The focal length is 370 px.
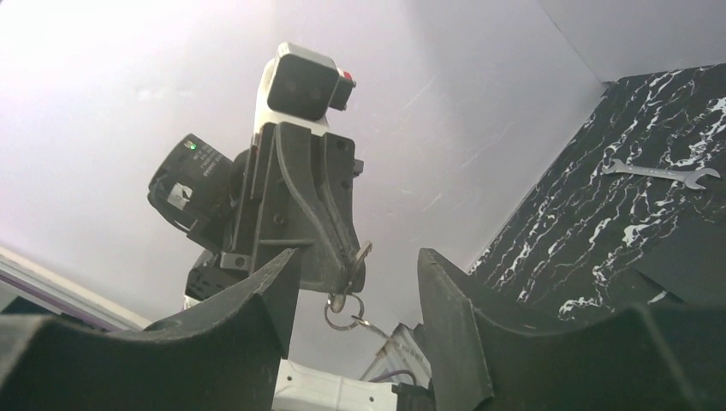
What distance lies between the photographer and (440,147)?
0.81m

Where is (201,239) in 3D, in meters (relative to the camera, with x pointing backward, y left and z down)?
(-0.311, 0.136, 0.025)

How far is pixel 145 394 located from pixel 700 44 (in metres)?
0.90

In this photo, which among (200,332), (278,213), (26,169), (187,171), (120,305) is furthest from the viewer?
(120,305)

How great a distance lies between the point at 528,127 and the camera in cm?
85.3

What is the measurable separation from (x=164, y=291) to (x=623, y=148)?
92.3cm

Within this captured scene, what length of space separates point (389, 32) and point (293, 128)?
1.937 feet

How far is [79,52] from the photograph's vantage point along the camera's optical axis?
0.61 m

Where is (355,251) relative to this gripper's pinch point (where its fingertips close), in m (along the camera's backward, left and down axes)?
(-0.025, -0.004, 0.002)

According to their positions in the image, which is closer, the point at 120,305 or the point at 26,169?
the point at 26,169

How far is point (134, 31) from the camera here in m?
0.63

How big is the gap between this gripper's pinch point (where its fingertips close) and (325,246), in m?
0.03

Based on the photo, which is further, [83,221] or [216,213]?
[83,221]

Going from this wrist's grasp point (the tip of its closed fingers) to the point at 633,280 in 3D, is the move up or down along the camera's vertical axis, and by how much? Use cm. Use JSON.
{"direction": "down", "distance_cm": 8.4}

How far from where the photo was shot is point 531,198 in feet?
2.63

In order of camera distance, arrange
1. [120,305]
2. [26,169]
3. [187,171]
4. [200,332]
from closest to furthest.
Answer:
1. [200,332]
2. [187,171]
3. [26,169]
4. [120,305]

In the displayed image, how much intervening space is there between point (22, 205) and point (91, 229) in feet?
0.36

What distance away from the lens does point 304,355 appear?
840 millimetres

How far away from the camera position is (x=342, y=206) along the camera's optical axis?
0.21 metres

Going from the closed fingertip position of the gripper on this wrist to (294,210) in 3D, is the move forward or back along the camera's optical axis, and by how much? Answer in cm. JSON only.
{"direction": "forward", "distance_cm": 7.2}

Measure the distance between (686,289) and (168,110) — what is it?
2.700ft

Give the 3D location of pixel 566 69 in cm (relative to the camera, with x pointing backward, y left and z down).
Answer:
(-84.4, -46.5, -32.0)

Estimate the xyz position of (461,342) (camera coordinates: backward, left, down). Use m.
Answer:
(-0.077, -0.021, 0.028)

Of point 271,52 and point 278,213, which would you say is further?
point 271,52

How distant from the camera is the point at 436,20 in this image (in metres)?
0.75

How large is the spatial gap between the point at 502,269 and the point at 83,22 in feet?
2.85

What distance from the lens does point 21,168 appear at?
24.82 inches
